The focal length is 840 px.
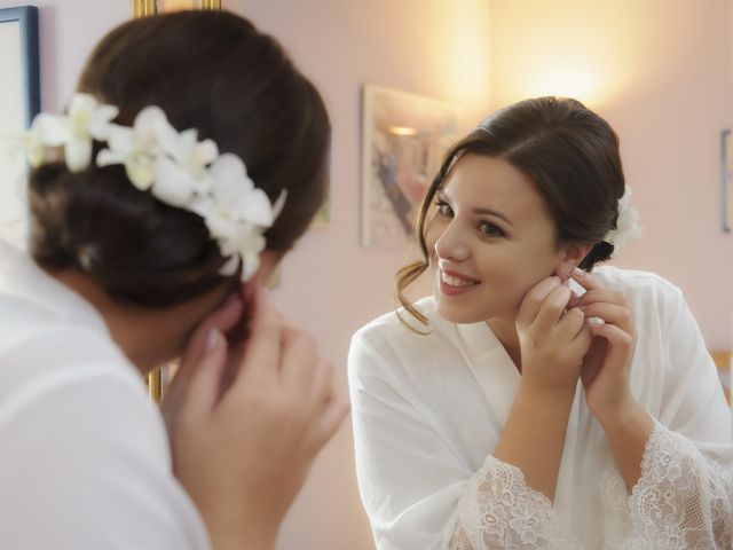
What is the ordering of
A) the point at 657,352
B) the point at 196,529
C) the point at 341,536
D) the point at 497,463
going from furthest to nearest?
the point at 341,536
the point at 657,352
the point at 497,463
the point at 196,529

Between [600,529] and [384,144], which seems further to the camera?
[384,144]

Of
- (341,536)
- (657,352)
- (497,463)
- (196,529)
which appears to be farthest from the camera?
(341,536)

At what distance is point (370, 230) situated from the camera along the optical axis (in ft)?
8.34

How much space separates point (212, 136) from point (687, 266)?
2.12m

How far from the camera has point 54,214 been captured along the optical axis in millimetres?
608

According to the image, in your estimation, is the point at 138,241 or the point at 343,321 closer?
the point at 138,241

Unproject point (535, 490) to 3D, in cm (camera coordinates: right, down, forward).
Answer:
(21, 27, 104)

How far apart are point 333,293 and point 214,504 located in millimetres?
1787

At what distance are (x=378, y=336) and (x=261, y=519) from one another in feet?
2.09

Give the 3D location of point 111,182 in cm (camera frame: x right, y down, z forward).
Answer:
(-18, -7, 60)

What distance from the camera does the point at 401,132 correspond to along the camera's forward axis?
2.66 meters

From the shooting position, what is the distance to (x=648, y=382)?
123 cm

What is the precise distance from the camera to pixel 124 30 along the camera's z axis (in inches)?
25.9

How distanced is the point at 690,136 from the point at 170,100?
6.91 feet

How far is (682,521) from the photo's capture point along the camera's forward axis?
1048mm

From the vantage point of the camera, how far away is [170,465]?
59 centimetres

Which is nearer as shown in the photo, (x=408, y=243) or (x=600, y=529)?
(x=600, y=529)

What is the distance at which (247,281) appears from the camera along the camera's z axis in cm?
71

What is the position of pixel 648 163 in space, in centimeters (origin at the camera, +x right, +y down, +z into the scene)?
(82, -32, 244)

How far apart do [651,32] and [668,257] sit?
0.66 metres

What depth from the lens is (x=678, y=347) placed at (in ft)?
4.16

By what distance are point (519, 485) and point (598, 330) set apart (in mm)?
226
